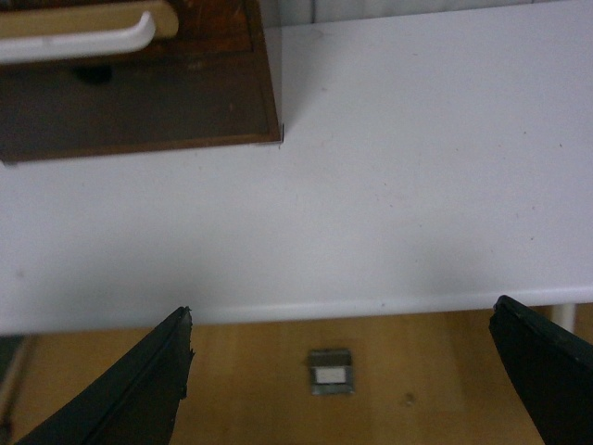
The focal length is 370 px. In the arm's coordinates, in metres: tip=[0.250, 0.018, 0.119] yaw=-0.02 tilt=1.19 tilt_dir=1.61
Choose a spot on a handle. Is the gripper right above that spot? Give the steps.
Handle: pixel (79, 42)
Spot straight below the gripper: (340, 433)
Offset right in the image ≈ -0.190 m
Offset up in the image ≈ 0.250 m
Image right, in the arm's axes = (cos(yaw), sin(yaw)) = (cos(-0.02), sin(-0.02)) = (1.000, -0.020)
Image up, in the arm's axes = (-sin(yaw), cos(yaw)) = (0.020, 1.000)
Move = offset right * image right + offset up * image up = -0.190 * (1.000, -0.020) + 0.250 * (0.020, 1.000) = (-0.185, 0.254) m
Goal = tip + move = (0.250, 0.018) + (-0.185, 0.254) = (0.065, 0.272) m
Distance to move = sqrt((-0.185)^2 + 0.254^2) = 0.314 m
Lined up (within 0.02 m)? 0.314 >= 0.02, so no
